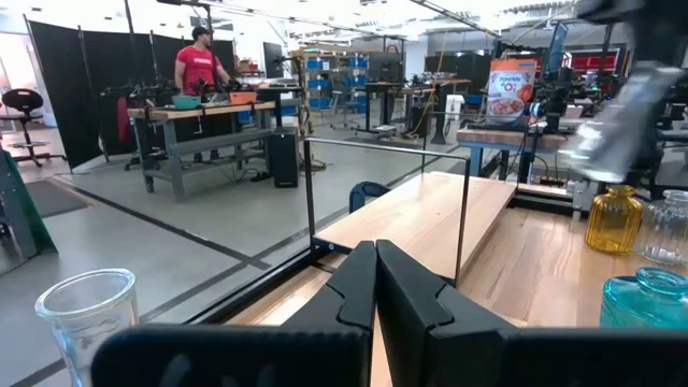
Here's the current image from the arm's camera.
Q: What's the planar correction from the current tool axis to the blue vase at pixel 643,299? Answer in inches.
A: right 9.3 in, down 4.8 in
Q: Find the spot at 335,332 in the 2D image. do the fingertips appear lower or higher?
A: higher
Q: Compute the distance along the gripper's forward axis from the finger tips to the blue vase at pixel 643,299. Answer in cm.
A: 14.4 cm
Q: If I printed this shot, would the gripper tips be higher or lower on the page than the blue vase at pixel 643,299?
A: higher
